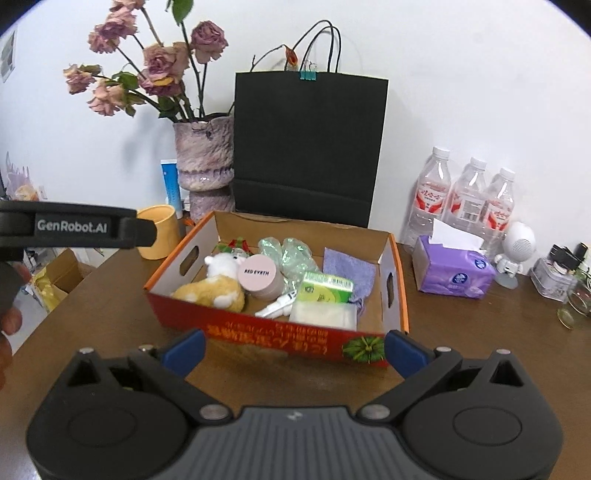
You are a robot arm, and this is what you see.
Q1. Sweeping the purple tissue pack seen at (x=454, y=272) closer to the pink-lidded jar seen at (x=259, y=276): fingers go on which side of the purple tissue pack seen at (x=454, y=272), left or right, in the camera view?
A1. right

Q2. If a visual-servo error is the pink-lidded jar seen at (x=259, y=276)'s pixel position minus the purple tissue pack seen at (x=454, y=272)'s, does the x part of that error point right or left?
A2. left

